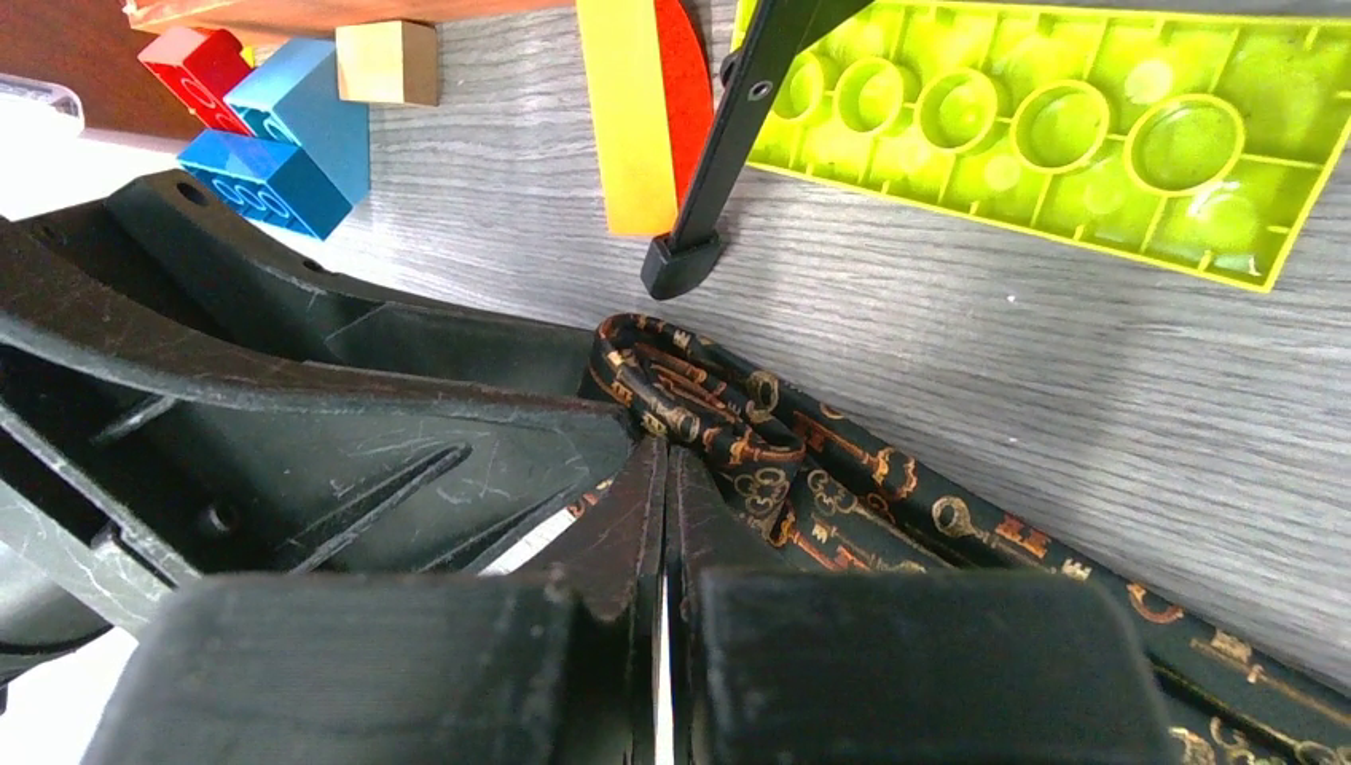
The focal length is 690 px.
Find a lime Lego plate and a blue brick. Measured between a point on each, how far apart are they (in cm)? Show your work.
Lime Lego plate: at (1128, 134), depth ~ 9.9 cm
Blue brick: at (260, 174), depth ~ 24.7 cm
Difference across the image ~ 22.1 cm
Depth difference = 24.7 - 9.9 = 14.8 cm
Total distance = sqrt(difference across the image**2 + depth difference**2) = sqrt(22.1**2 + 14.8**2) = 26.6 cm
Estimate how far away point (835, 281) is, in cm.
14.5
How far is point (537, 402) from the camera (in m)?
0.14
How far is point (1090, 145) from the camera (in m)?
0.10
